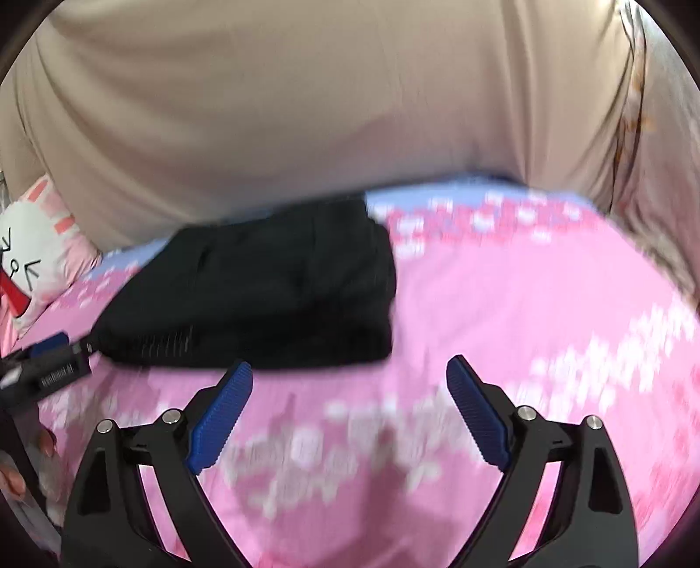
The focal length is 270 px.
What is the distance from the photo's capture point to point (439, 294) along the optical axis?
0.280m

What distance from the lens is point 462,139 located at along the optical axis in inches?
14.63

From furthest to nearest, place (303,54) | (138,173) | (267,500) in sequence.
1. (138,173)
2. (303,54)
3. (267,500)

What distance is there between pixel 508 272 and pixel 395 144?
0.864ft

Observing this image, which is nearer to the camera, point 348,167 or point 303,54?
point 303,54

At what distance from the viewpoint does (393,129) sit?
367mm

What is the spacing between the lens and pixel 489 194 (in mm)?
434

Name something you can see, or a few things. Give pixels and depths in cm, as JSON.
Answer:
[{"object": "pants", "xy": [263, 292], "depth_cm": 20.9}]

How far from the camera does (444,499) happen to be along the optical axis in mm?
125

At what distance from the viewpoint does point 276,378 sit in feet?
0.708

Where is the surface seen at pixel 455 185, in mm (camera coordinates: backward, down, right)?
(-461, -189, 208)

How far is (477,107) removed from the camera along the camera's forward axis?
313mm

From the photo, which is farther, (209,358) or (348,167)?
(348,167)

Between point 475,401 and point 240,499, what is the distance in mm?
161

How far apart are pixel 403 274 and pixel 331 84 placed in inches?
11.08

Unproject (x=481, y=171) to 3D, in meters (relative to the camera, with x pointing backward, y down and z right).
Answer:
(-0.436, -0.215, 0.259)

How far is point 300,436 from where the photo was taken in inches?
6.77

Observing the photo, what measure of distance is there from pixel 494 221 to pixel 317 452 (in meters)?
0.397
